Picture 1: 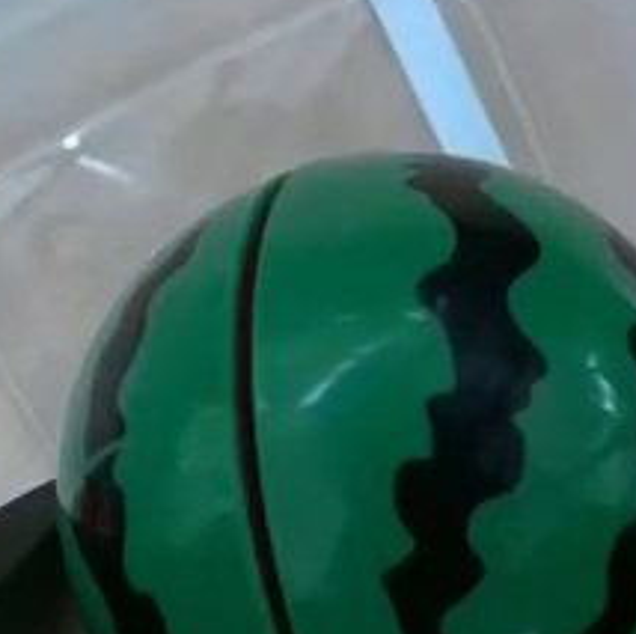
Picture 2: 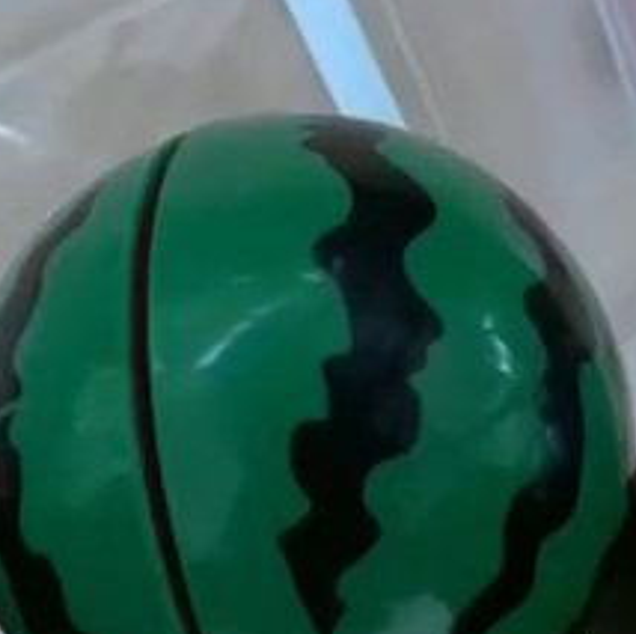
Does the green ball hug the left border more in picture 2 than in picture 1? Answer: Yes
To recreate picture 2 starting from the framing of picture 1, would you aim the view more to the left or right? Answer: Right
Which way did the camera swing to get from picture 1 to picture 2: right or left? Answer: Right
